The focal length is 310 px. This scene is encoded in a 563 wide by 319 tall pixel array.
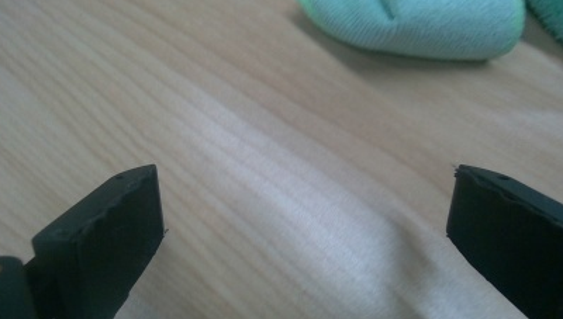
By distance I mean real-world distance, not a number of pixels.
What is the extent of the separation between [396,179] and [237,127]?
72 mm

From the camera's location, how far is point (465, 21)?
0.423 feet

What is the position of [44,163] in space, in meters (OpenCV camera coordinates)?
(-0.105, 0.002, 0.132)

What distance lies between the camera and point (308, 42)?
161 mm

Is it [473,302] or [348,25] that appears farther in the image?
[348,25]

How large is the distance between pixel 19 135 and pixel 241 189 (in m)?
0.109

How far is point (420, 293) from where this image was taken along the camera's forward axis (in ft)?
0.353

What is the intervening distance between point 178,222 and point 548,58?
192 mm

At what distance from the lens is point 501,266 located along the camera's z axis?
72 millimetres

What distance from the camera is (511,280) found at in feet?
0.229

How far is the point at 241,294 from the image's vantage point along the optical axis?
108 millimetres

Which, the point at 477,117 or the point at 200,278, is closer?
the point at 200,278

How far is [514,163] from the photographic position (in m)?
0.128

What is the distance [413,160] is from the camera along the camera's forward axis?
5.10 inches

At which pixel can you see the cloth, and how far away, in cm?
(414, 17), 12.7 cm

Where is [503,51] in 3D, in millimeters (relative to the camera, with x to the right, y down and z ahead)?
(101, -49, 140)

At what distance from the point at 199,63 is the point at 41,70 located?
3.27 inches

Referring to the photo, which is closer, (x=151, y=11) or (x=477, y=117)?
(x=477, y=117)
